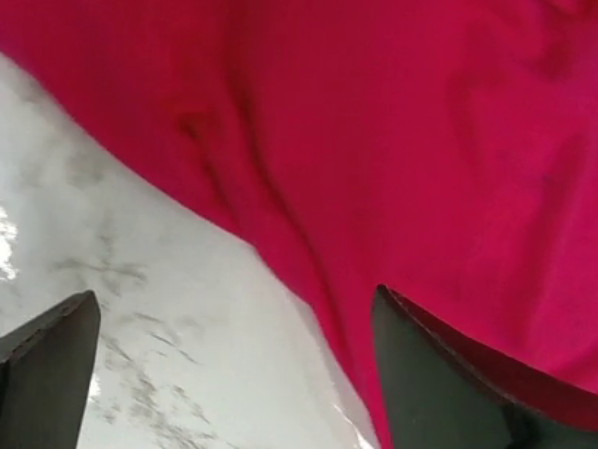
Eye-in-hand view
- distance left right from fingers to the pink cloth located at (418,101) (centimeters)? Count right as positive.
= +7.0
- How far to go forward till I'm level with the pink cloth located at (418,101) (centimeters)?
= 9.4
